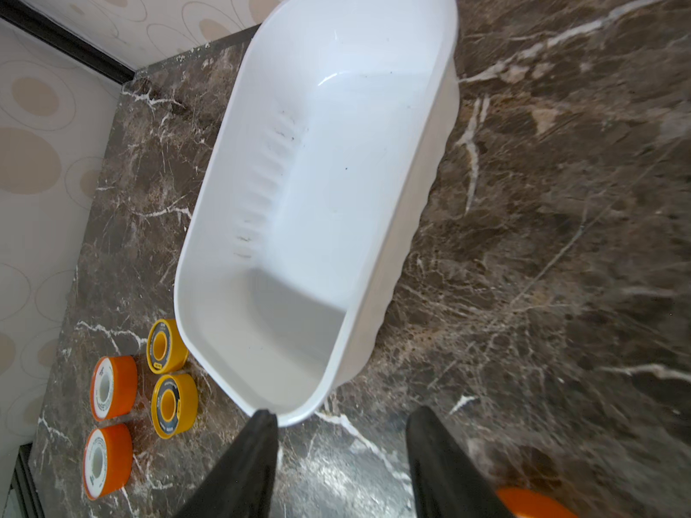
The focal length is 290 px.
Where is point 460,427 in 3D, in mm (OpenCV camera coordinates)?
(65, 90, 167)

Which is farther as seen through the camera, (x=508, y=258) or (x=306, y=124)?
(x=306, y=124)

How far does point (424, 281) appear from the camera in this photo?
0.189 m

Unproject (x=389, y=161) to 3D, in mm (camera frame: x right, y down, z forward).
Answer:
(33, -67, 215)

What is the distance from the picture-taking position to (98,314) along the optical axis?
1.518 ft

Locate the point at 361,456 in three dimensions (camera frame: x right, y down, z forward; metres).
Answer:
(0.010, 0.122, 0.193)

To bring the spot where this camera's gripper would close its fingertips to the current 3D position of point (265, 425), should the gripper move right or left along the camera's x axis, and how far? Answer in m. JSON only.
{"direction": "left", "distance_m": 0.022}

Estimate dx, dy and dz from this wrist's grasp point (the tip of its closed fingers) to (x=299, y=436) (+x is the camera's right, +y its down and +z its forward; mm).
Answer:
(-34, 76, 125)

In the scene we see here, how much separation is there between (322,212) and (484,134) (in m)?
0.128

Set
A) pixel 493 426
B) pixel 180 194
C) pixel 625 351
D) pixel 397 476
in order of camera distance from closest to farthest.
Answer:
pixel 625 351
pixel 493 426
pixel 397 476
pixel 180 194

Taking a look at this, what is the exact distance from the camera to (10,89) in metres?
0.484

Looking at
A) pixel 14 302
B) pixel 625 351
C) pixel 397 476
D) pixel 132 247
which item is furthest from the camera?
pixel 14 302

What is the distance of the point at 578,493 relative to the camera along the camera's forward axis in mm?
137

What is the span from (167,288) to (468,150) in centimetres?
36.3

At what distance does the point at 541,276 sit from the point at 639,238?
0.138ft

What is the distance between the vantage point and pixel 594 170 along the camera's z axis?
151 millimetres

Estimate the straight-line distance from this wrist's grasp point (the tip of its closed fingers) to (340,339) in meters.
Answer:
0.048

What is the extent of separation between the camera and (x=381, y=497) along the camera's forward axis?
7.21 inches

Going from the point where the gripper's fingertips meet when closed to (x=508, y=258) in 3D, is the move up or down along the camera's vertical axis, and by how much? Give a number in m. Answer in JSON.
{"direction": "up", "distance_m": 0.050}

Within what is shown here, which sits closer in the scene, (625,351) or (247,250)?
(625,351)

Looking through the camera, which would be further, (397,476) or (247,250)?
(247,250)

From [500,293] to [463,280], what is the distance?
2.1 cm

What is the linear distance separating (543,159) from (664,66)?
0.198 ft

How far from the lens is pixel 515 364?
15.7 centimetres

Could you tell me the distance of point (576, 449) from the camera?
0.140 metres

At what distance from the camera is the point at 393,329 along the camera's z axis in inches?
7.70

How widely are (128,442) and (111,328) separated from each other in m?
0.162
